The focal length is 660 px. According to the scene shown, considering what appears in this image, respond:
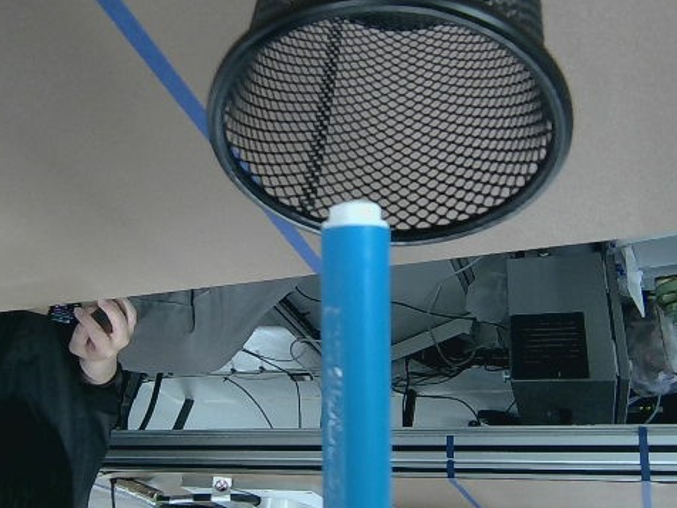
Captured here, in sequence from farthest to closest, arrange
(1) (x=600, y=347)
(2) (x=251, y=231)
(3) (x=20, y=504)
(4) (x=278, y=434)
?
(1) (x=600, y=347) > (4) (x=278, y=434) > (3) (x=20, y=504) > (2) (x=251, y=231)

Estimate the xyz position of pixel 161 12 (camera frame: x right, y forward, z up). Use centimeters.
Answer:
(-7.0, 25.6, 9.5)

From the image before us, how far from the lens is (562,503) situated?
3.104ft

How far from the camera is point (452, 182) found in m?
0.203

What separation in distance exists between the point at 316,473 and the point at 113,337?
36.2 cm

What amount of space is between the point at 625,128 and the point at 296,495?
915mm

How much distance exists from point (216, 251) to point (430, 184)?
0.728 ft

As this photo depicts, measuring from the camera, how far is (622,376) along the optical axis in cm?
128.7

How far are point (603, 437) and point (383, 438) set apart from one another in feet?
2.698

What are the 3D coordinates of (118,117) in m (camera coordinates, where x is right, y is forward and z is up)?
(-0.105, 0.309, 0.065)

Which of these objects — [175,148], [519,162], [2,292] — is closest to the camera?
[519,162]

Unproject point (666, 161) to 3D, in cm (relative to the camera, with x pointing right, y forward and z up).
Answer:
(14.5, 30.1, 4.1)

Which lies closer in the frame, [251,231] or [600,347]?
[251,231]

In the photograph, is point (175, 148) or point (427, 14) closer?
point (427, 14)

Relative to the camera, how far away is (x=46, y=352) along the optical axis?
94.2cm

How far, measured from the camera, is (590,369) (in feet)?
4.265

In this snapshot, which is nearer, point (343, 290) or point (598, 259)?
point (343, 290)

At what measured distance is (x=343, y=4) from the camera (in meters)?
0.135

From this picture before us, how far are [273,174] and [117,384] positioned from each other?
3.395 feet

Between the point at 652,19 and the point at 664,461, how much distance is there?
0.719m

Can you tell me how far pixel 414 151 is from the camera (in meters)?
0.216

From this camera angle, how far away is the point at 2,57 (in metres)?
0.283

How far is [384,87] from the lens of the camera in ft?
0.762
